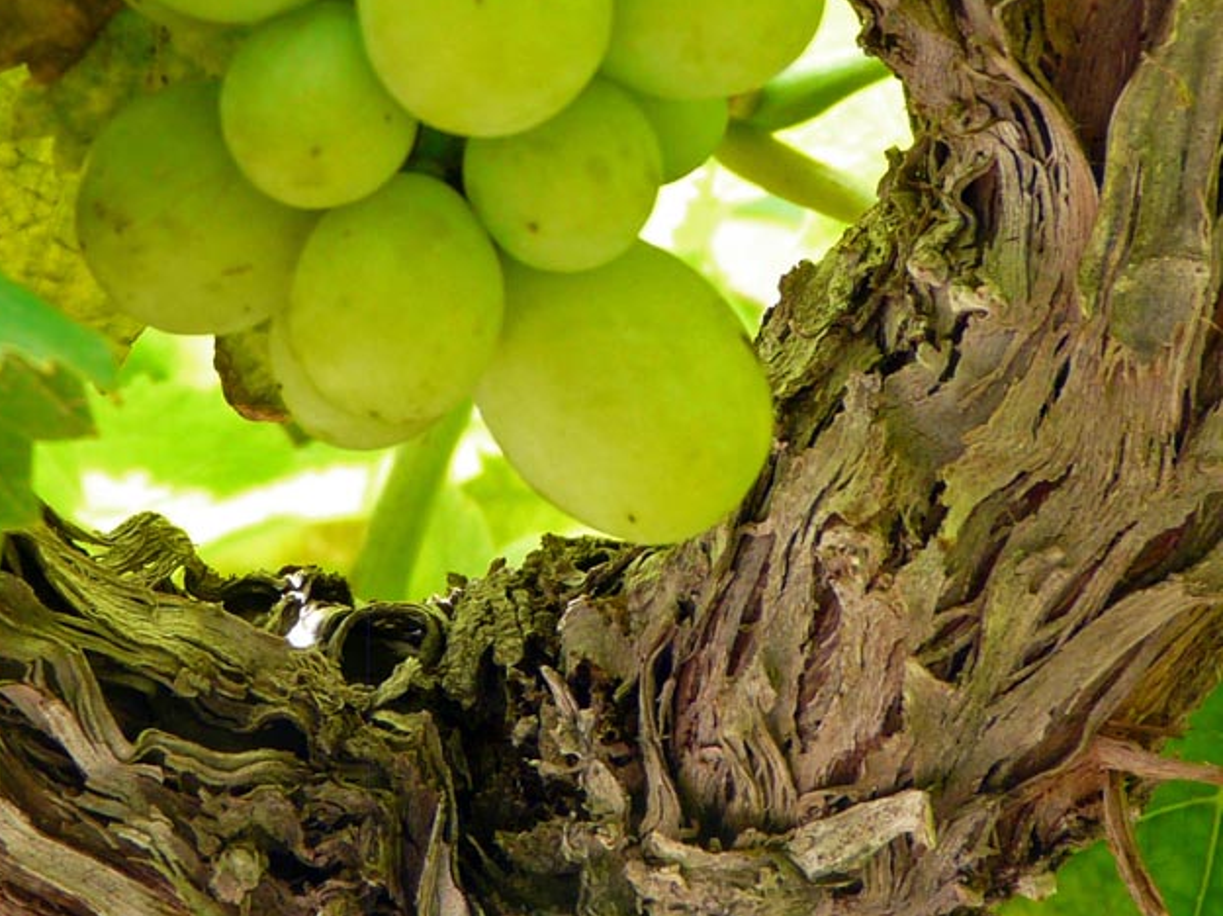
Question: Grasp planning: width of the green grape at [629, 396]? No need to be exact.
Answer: 2 centimetres

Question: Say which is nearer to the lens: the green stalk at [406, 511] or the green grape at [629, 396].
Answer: the green grape

